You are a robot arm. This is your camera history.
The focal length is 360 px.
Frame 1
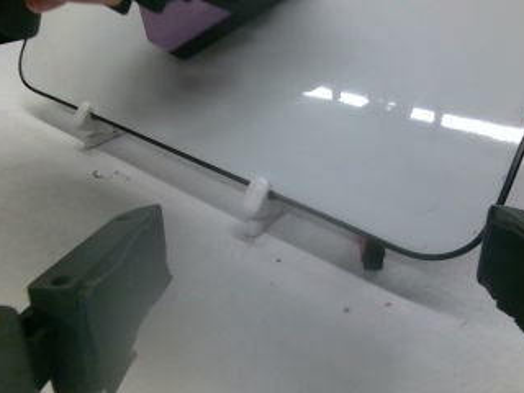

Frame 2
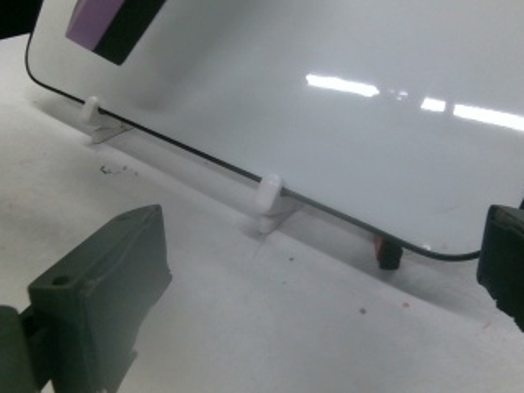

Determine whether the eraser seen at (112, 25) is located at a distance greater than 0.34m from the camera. no
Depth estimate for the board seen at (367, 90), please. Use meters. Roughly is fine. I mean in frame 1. 0.18m
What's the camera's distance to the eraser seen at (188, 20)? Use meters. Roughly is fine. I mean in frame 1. 0.21m
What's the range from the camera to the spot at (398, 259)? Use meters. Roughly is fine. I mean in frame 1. 0.20m
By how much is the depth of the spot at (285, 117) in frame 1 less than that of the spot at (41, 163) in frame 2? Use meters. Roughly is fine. 0.07m
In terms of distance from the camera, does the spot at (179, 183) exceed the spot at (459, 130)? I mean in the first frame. yes
